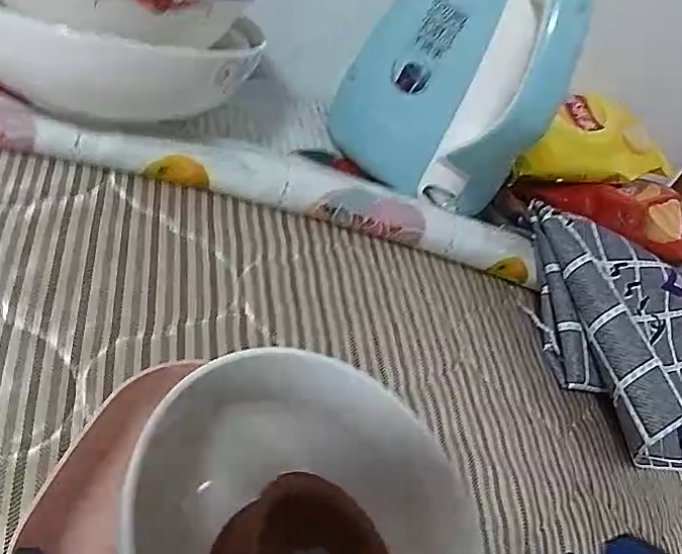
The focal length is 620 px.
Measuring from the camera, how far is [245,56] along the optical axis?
0.337 m

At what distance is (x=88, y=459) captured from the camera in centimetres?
17.2

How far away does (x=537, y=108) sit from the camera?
355mm

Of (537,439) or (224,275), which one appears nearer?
(224,275)

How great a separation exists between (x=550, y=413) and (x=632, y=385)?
0.203 feet

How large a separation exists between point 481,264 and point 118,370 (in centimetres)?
27.7

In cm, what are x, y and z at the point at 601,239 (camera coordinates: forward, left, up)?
(46.2, -20.7, 3.8)

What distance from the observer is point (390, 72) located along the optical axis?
0.425 m

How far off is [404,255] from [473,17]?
0.562 ft

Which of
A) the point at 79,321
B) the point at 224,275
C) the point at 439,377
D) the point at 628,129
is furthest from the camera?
the point at 628,129

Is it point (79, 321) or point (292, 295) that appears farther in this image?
point (292, 295)

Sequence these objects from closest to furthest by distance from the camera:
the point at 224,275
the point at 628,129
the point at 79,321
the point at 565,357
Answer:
the point at 79,321 → the point at 224,275 → the point at 565,357 → the point at 628,129

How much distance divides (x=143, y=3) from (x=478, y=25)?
0.704 feet

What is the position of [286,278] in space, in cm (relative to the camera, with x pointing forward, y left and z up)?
(34.5, 3.0, -0.1)

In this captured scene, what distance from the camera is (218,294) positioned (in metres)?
0.311

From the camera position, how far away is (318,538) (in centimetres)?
17.5

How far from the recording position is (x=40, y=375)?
231 mm

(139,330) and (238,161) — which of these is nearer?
(139,330)

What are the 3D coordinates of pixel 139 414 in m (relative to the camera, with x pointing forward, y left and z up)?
(0.196, 0.067, -0.046)

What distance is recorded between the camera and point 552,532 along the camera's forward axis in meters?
0.319

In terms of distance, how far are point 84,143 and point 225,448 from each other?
0.217 m

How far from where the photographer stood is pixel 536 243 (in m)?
0.455

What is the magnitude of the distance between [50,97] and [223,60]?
0.319ft
